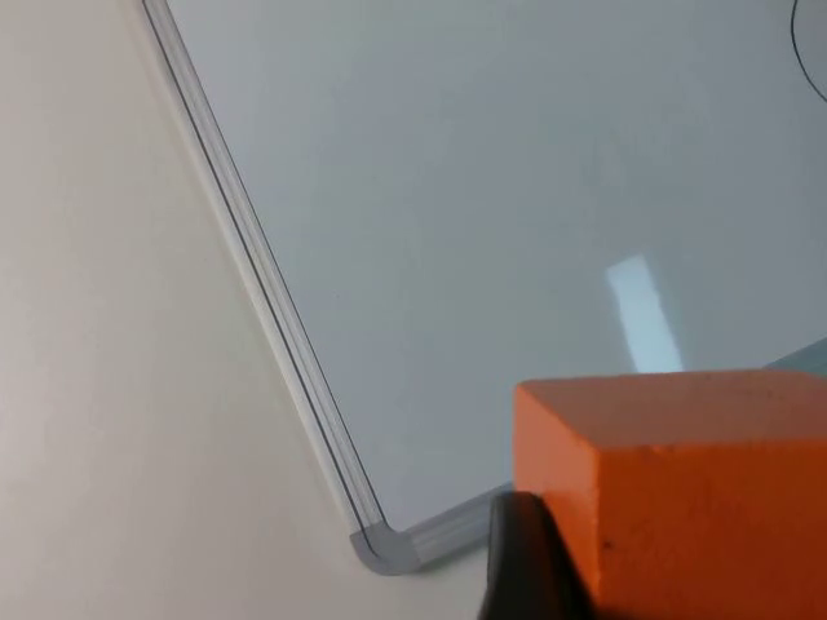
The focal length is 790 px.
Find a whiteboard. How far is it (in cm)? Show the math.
Pixel: (504, 193)
Endpoints: (272, 275), (796, 61)
Size in the image = √((796 − 272)² + (275 − 61)²) = 566 px
Actual size ≈ 28.3 cm
Distance = focal length × actual size / size in the image = 790 × 28.3 / 566 = 39.5 cm
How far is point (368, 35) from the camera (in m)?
0.400
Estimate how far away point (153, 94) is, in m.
0.392
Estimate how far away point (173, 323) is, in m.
0.370
